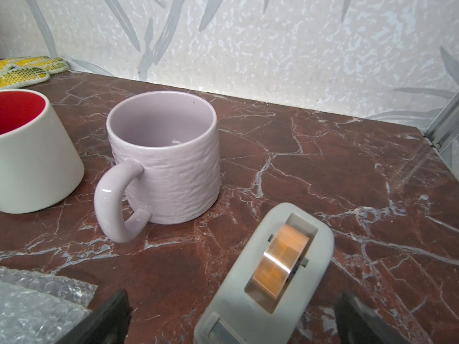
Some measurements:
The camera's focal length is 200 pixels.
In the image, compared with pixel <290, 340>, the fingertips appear higher.
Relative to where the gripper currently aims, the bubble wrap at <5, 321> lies 163mm to the left and 62mm down.
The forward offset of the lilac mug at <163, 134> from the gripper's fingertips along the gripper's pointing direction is 159mm.
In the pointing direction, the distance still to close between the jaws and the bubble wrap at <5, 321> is 26mm.
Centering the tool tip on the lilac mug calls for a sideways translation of 75mm to the left.
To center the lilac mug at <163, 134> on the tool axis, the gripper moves 75mm to the left and 31mm up.
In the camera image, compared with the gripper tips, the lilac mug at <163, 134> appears higher.
